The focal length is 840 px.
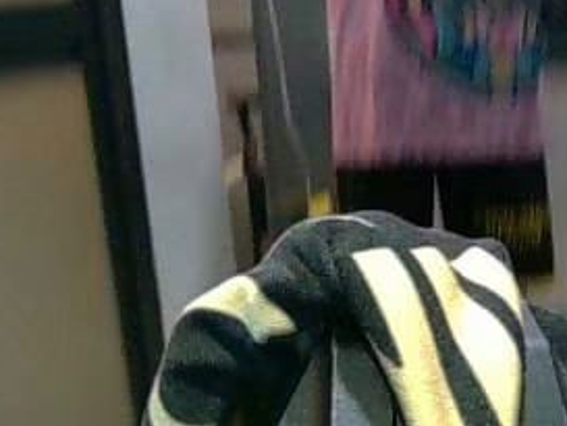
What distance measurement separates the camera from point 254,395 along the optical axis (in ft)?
0.32

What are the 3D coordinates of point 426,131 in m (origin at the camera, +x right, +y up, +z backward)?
(0.212, 0.120, -1.248)

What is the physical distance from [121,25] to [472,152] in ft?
1.75

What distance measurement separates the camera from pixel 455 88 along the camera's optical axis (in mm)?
1233

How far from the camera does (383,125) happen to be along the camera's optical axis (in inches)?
49.64

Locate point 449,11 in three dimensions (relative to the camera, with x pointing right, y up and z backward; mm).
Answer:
(242, 294, -1223)

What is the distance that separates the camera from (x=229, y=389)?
97 mm

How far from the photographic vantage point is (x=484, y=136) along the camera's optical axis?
1.24 meters

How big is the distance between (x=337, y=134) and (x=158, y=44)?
316 millimetres

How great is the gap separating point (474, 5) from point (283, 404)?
3.946 feet

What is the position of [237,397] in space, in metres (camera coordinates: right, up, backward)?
(-0.005, -0.021, -0.097)

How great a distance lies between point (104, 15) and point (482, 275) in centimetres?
110.4

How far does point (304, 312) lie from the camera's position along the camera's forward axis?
0.09m

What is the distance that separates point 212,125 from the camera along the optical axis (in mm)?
1342

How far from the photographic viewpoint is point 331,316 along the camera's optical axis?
0.306 ft

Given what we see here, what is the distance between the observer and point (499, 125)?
4.071 ft
